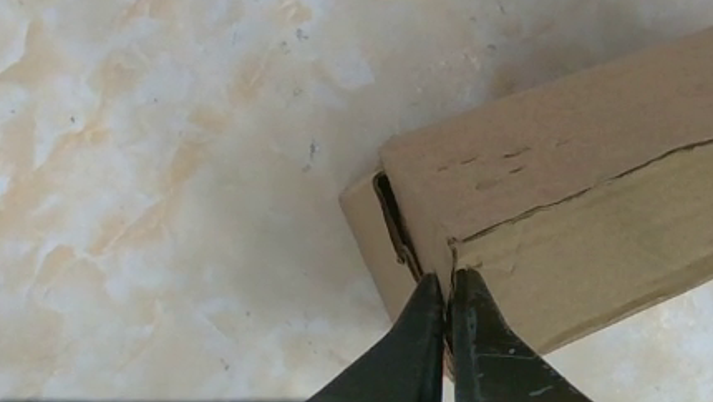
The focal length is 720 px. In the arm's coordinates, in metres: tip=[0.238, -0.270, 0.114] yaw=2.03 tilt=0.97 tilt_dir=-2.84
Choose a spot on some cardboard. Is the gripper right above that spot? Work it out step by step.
Cardboard: at (536, 206)
Where the gripper would land: (389, 274)
Gap right in the picture ≈ 0.012 m
Gap up in the picture ≈ 0.016 m
Picture right, in the arm's axes = (cos(yaw), sin(yaw)) = (cos(2.03), sin(2.03)) = (-0.443, 0.896)
Picture up, in the arm's axes = (-sin(yaw), cos(yaw)) = (-0.896, -0.443)
Move = gap right × picture right + gap up × picture up = 0.012 × (-0.443, 0.896) + 0.016 × (-0.896, -0.443) = (-0.020, 0.004) m
Target = tip + move = (0.238, -0.270) + (-0.020, 0.004) = (0.218, -0.266) m
Length of the move = √((-0.020)² + 0.004²) = 0.02040 m
Lined up (within 0.02 m)? 0.02040 ≥ 0.02, so no
